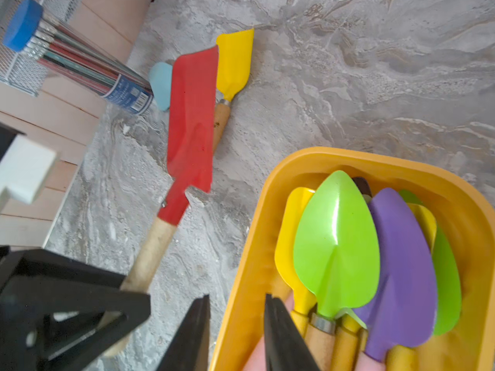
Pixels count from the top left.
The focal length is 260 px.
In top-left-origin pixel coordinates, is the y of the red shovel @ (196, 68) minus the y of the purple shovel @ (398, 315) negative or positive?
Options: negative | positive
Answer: negative
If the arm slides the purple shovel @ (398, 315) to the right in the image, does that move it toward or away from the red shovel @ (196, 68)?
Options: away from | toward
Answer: away from
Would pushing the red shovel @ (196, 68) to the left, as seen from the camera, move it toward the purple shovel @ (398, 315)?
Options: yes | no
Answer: no
